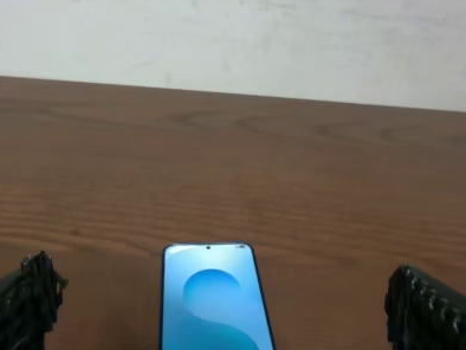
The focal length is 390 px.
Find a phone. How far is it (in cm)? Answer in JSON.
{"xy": [215, 331], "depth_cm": 25.4}
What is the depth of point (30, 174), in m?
0.393
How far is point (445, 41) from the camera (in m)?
0.584
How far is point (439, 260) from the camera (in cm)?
33.9
